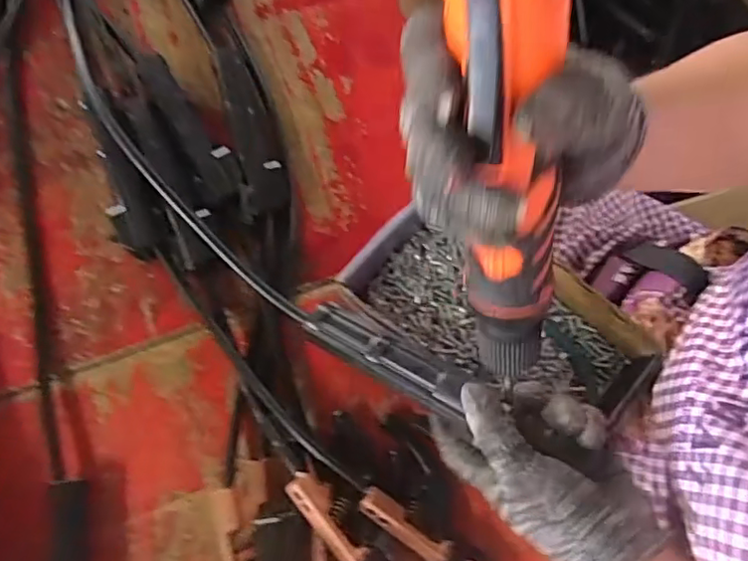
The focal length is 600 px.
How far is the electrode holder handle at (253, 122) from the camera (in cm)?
49.6
